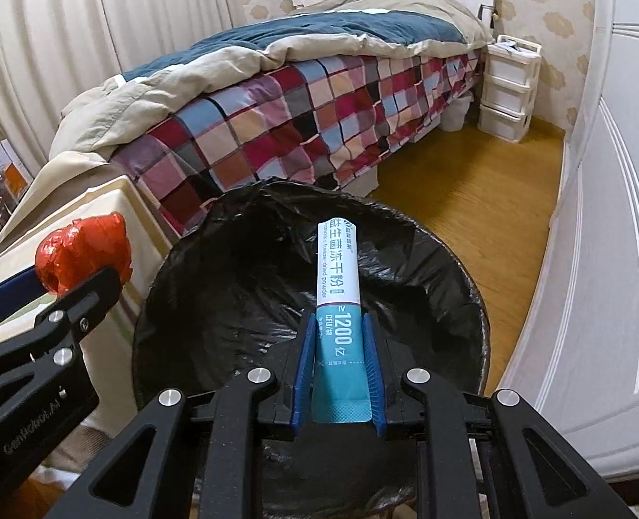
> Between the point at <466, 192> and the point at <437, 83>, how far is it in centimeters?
45.9 centimeters.
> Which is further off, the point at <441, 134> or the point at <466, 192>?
The point at <441, 134>.
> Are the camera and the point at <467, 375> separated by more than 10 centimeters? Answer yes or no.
Yes.
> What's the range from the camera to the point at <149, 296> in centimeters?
22.7 centimeters.
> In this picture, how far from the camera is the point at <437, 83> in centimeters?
91.0 centimeters.
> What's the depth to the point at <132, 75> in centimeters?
75.3 centimeters.
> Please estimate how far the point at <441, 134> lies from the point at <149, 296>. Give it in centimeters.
155.1 centimeters.
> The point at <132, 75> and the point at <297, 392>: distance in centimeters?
119.1 centimeters.
